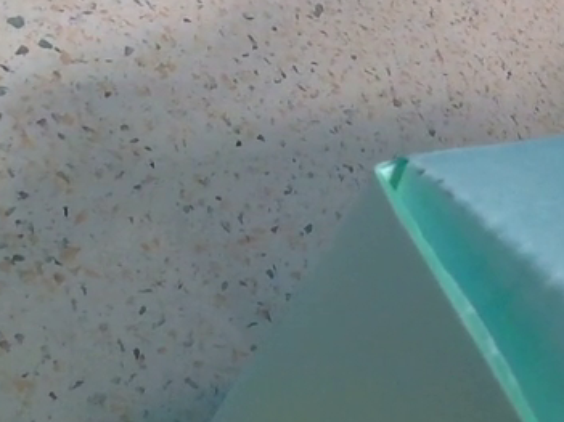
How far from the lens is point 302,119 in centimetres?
20.4

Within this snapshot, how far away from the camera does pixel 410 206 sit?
6.8 centimetres

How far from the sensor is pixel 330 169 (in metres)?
0.20

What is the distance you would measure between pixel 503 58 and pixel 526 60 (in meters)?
0.02

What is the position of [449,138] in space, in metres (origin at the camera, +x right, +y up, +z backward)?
(0.064, 0.027, -0.239)

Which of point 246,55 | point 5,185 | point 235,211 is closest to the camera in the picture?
point 5,185

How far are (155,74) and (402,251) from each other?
0.14m

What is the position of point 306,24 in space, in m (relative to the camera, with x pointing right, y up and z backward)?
(0.009, 0.066, -0.226)

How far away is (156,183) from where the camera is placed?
6.53 inches

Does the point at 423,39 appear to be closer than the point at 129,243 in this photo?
No

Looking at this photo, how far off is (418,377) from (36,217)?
0.11 meters

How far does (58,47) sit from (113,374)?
8.9 centimetres

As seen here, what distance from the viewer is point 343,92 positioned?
220 millimetres

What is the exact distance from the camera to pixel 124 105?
17.2cm

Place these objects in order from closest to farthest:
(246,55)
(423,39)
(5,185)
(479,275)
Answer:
(479,275) < (5,185) < (246,55) < (423,39)

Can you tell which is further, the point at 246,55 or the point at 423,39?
the point at 423,39

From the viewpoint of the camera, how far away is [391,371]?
65mm

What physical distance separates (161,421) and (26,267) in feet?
0.15

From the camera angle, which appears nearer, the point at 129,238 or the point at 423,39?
the point at 129,238

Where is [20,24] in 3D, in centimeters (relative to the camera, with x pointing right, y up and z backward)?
(-6.8, 4.9, -16.7)

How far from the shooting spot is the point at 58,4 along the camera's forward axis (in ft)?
0.58

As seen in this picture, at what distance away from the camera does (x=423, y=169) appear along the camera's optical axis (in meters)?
0.07

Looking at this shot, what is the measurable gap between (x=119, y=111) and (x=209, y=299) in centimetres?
5.6
